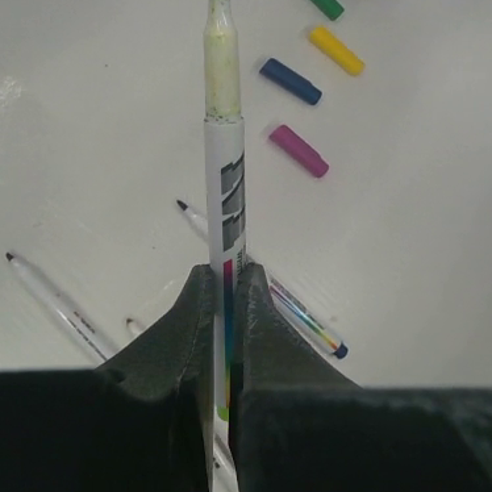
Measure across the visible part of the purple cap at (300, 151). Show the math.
Real size: about 4.2 cm
Endpoints: (274, 129), (325, 172)
Apparent size = sqrt((325 - 274)^2 + (172 - 129)^2) = 67 px
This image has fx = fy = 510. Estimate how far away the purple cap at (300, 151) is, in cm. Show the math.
Distance from the camera = focal length * real size / apparent size = 510 * 4.2 / 67 = 32.0 cm
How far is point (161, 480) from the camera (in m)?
0.06
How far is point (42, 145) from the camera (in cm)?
26.8
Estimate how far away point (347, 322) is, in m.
0.32
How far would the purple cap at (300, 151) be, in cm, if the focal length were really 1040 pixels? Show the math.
Distance from the camera = focal length * real size / apparent size = 1040 * 4.2 / 67 = 65.2 cm
